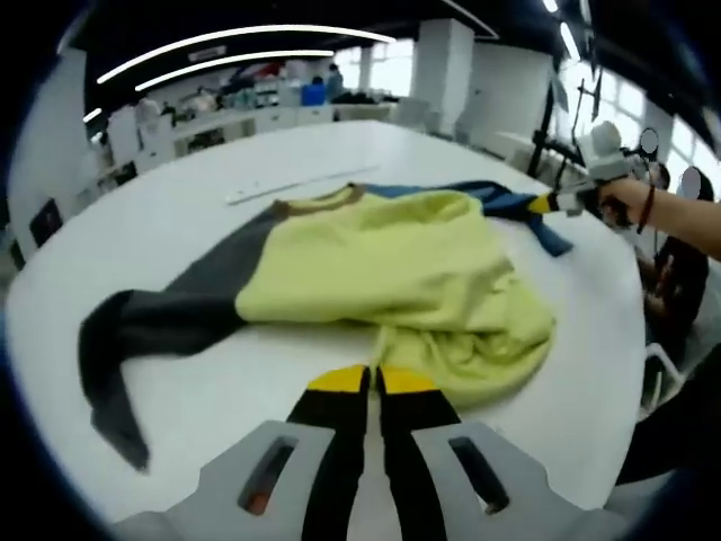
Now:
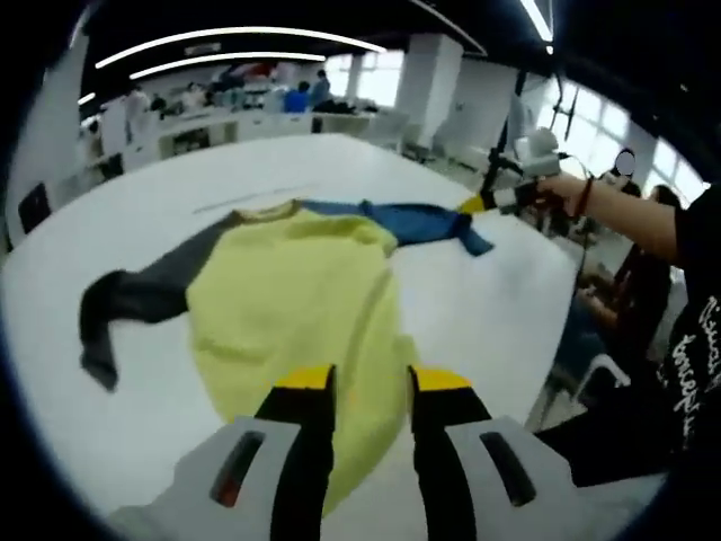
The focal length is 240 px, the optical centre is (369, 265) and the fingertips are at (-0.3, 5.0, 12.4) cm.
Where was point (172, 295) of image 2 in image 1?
[216, 313]
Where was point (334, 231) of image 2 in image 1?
[419, 215]
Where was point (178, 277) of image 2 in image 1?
[222, 287]
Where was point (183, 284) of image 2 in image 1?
[230, 294]
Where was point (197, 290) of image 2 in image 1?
[252, 298]
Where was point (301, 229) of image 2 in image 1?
[376, 215]
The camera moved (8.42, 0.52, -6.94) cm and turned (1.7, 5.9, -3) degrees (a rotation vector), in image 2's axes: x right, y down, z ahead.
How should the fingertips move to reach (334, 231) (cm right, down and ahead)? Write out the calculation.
Match in image 1: (419, 215)
Lens distortion: small
With the camera's turn undone = (419, 215) rotated by (-1.7, -5.9, 3) degrees = (396, 225)
Disparity in x = 396 - 334 = 62 px
Pixels from centre = 396 - 369 = 27 px
Depth = (focal length * move right - pixels from centre * move ahead) / disparity = (240 * 8.42 - 27 * (-6.94)) / 62 = (2020.8 - (-187.38)) / 62 = 2208.18 / 62 = 35.6 cm
Right of the camera: about -5.4 cm
Down from the camera: about -5.1 cm
Offset = (right, down, depth) - fingertips = (-5.4, -5.1, 35.6) - (-0.3, 5.0, 12.4) = (-5.1, -10.1, 23.2) cm
Between the fingers? no
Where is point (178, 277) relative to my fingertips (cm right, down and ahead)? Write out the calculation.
Match in image 1: (222, 287)
Lens distortion: too large to triangulate
Depth by eye: about 23.3 cm
Right of the camera: about -24.3 cm
Down from the camera: about 1.6 cm
Offset = (right, down, depth) - fingertips = (-24.3, 1.6, 23.3) - (-0.3, 5.0, 12.4) = (-24.0, -3.4, 10.9) cm
Between the fingers? no
